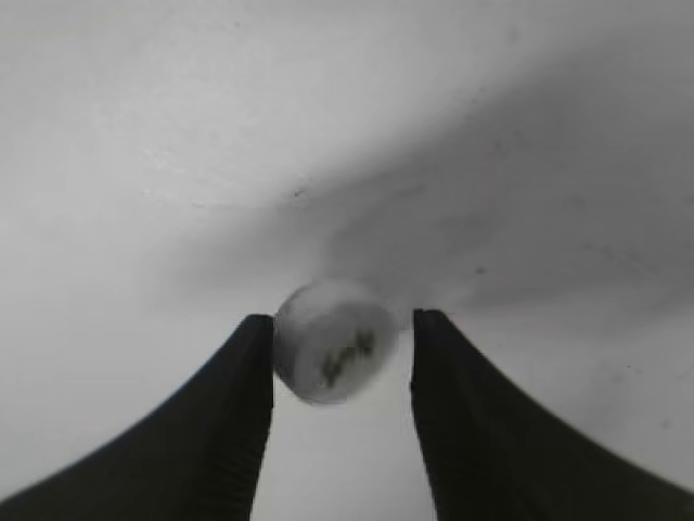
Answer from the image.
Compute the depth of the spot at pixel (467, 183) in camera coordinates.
0.124 m

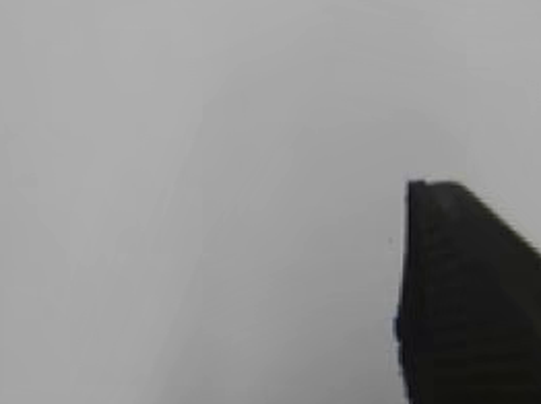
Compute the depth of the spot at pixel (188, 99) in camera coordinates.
0.407 m

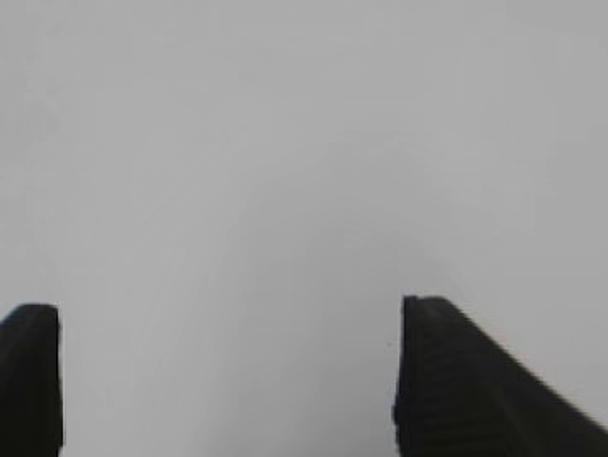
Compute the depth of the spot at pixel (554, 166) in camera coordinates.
0.448 m

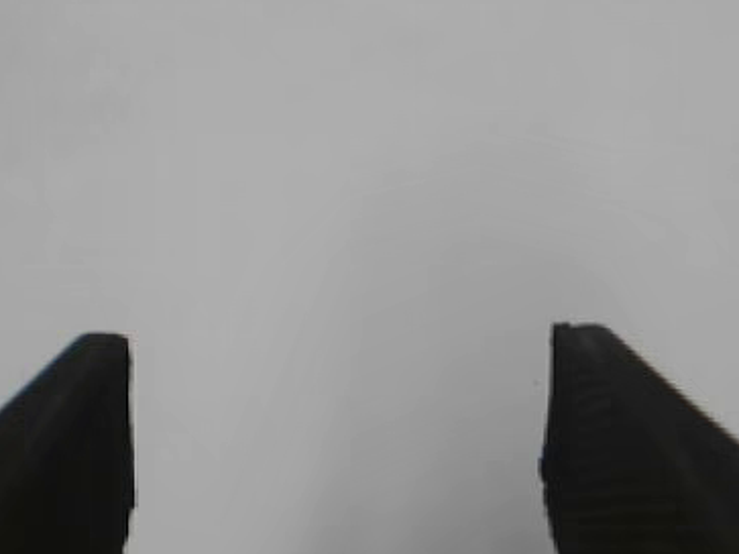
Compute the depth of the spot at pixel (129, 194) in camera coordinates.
0.419 m

